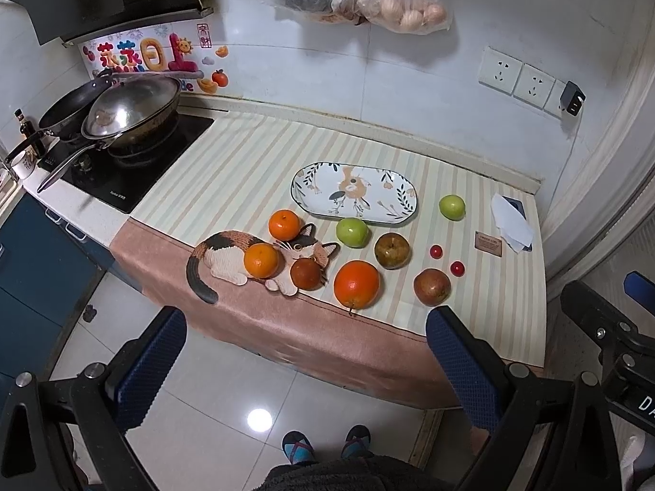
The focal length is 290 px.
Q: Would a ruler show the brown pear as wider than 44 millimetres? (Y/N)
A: Y
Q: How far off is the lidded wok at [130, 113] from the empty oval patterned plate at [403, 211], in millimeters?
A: roughly 701 millimetres
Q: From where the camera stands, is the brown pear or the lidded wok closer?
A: The brown pear, it seems.
